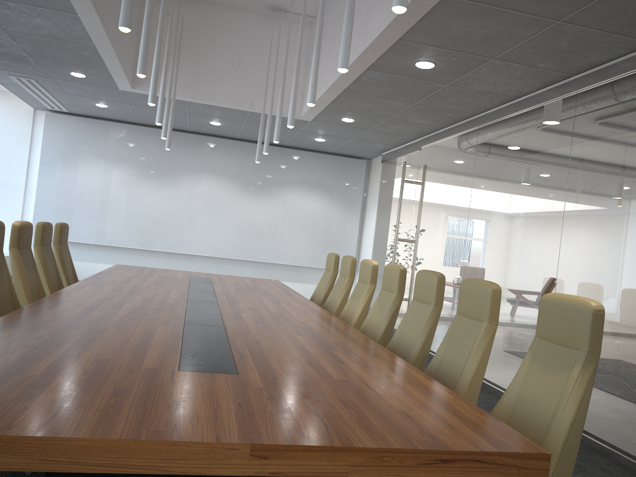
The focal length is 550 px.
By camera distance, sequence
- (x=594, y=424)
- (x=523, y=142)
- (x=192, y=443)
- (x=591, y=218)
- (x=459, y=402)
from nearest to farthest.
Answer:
(x=192, y=443)
(x=459, y=402)
(x=594, y=424)
(x=591, y=218)
(x=523, y=142)

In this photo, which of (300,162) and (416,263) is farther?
(300,162)

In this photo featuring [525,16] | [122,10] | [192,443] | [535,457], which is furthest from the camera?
[525,16]

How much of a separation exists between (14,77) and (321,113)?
15.5 feet

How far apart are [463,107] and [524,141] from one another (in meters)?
1.13

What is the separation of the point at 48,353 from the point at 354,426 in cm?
144

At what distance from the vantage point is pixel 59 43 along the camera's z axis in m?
6.48

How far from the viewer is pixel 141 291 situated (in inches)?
197

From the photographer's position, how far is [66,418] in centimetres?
171

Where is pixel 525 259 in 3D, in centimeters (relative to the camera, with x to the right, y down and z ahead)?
(231, 23, 614)

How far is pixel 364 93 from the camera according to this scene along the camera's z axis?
7109 mm

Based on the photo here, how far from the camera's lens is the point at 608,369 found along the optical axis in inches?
188

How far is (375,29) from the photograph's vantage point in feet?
17.1

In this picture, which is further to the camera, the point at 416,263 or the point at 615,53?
the point at 416,263

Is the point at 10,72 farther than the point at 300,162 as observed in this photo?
No

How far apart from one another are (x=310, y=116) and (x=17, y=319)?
20.6ft

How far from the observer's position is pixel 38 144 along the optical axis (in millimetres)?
10942

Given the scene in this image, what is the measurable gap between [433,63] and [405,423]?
4508 millimetres

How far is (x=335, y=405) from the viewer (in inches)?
85.3

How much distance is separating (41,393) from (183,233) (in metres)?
9.66

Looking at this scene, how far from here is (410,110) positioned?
768 centimetres

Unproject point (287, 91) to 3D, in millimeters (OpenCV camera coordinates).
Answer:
(-480, -2342, 8782)

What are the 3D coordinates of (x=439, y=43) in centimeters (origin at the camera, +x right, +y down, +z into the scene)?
(113, -182, 514)
